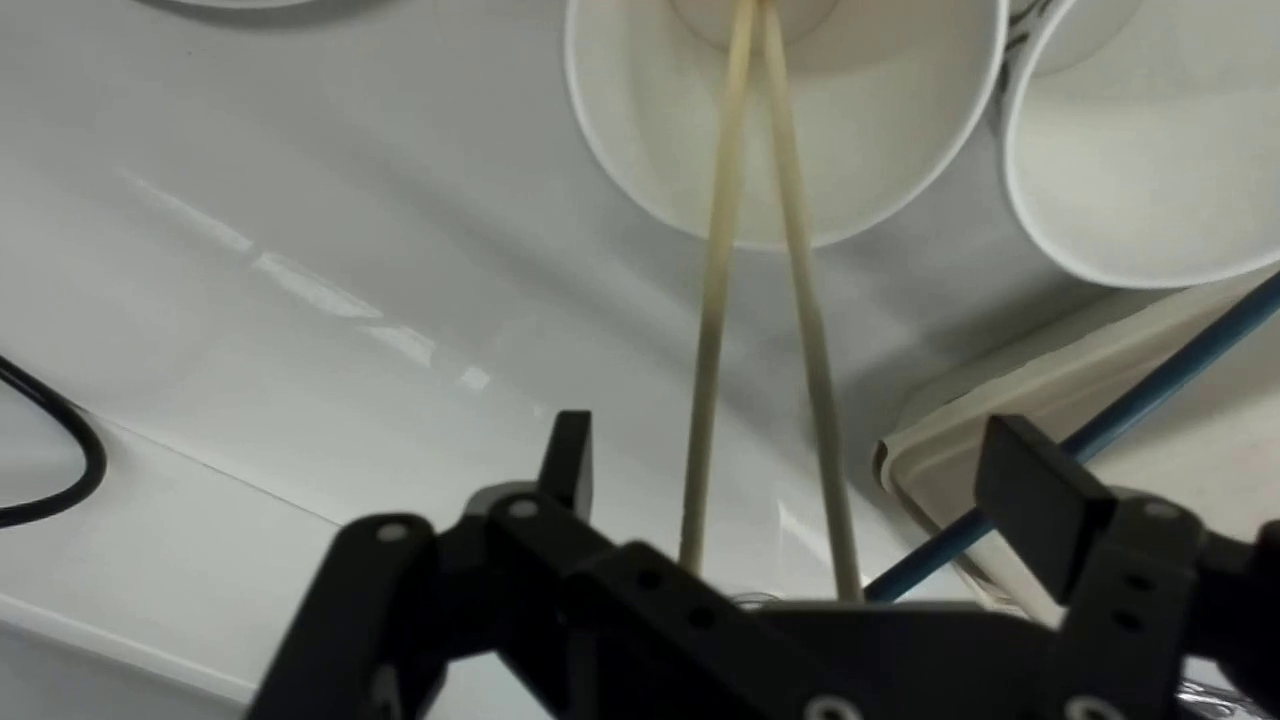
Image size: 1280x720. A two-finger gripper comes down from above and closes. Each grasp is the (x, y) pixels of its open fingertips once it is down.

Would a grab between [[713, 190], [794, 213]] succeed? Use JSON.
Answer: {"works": false, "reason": "finger_hits_object"}

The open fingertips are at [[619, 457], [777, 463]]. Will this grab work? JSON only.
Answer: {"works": true}

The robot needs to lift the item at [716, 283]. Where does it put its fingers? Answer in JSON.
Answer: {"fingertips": [[654, 468], [742, 474]]}

